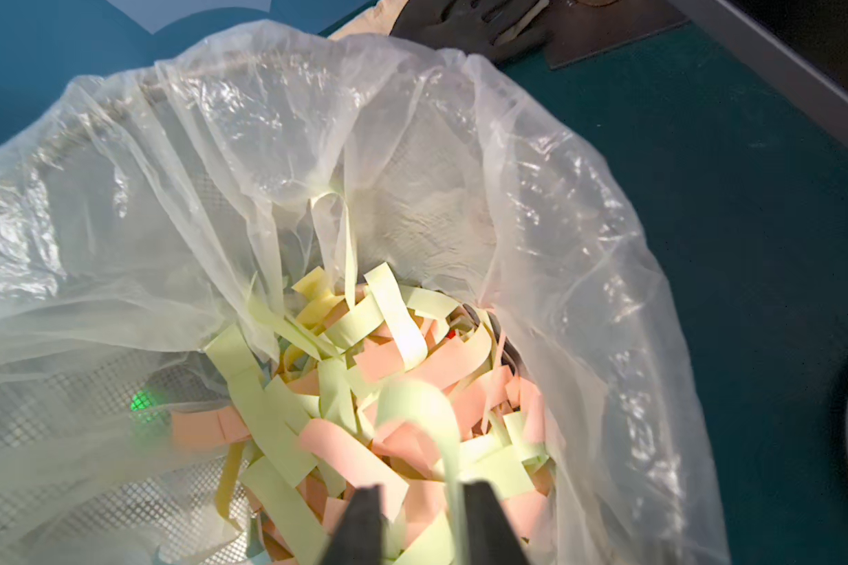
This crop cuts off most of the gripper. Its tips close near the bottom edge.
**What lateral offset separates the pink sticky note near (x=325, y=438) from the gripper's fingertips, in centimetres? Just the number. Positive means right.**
-5.2

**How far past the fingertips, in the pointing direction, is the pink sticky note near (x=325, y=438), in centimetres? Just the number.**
13.3

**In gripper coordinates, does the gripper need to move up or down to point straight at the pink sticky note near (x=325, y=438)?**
down

